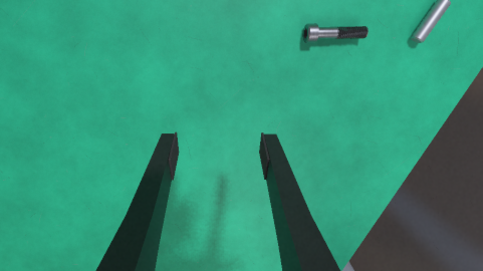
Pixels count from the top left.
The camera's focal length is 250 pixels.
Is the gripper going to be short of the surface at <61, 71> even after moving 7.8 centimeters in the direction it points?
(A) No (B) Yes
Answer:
B
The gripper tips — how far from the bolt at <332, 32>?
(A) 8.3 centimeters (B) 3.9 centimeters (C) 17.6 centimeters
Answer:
C
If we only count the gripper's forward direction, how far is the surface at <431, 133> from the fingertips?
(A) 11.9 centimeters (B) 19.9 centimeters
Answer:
A
